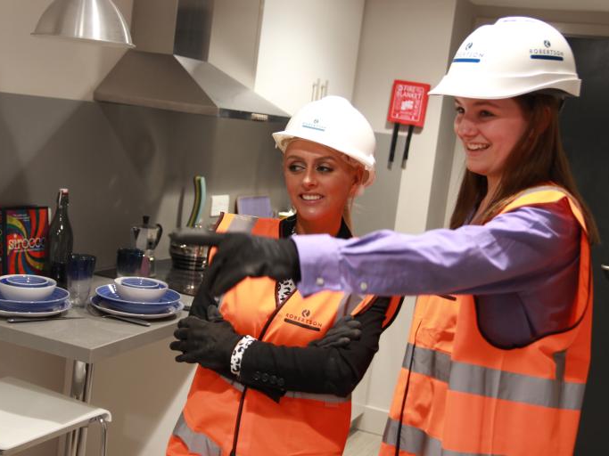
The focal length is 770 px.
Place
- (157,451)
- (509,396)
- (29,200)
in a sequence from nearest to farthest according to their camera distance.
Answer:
(509,396) → (29,200) → (157,451)

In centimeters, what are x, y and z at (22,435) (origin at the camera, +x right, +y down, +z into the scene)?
(-66, 48, 179)

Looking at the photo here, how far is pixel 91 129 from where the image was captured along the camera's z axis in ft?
8.50

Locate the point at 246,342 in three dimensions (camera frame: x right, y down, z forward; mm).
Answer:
(-126, 249, 1668)

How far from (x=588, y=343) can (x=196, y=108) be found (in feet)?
4.96

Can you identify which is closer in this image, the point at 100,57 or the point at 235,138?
the point at 100,57

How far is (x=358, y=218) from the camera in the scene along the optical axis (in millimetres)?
4036

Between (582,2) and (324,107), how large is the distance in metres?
2.50

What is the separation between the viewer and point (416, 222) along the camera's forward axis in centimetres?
396

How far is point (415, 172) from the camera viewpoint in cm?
394

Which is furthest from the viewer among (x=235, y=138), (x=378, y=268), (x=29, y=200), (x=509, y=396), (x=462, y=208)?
(x=235, y=138)

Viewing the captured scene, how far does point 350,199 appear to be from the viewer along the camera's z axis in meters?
1.97

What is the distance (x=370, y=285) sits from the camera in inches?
40.0

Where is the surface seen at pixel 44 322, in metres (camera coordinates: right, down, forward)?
(-0.69, 0.25, 2.05)

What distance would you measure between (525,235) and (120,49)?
1906 mm

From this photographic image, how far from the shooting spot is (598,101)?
12.6 ft

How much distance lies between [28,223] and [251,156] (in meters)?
1.44

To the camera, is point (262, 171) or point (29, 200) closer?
point (29, 200)

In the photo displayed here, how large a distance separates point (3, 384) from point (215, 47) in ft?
4.43

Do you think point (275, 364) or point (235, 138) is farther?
point (235, 138)

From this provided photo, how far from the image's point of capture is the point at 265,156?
3755 millimetres

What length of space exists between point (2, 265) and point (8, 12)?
74 cm

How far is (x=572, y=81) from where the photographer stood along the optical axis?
1.30 metres
